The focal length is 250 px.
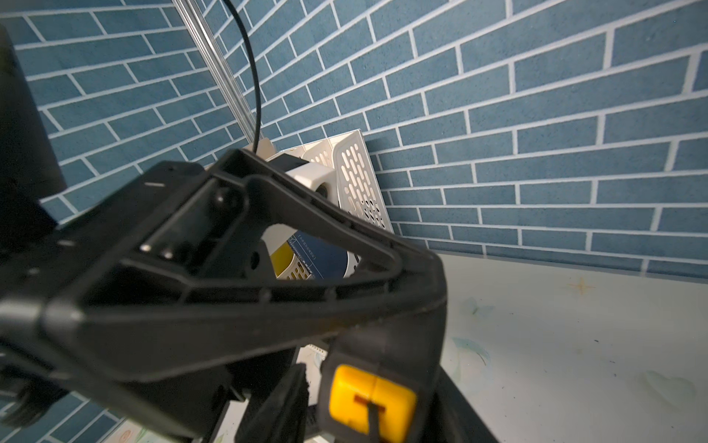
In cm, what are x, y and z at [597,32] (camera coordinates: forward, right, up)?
(26.9, 25.9, 20.0)

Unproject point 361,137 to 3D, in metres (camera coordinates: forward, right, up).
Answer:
(0.442, 0.008, 0.152)

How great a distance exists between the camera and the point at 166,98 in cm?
57.1

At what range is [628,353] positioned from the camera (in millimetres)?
288

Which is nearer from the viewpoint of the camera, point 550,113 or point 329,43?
point 550,113

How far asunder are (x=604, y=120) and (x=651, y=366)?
268 millimetres

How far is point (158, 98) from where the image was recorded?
1.840 ft

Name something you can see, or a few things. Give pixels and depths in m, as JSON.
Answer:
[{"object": "yellow button", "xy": [371, 398], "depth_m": 0.073}]

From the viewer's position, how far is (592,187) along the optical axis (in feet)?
1.145

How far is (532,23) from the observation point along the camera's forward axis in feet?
0.955

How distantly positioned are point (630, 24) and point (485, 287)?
0.347m

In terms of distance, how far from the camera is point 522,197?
0.410 metres

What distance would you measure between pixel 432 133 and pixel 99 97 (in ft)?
2.121

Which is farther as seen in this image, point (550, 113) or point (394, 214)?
point (394, 214)

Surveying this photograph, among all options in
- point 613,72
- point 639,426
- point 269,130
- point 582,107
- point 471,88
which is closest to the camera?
point 639,426

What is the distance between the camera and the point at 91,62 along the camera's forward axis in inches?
18.85

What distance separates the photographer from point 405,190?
21.11 inches

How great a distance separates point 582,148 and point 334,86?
0.411 metres
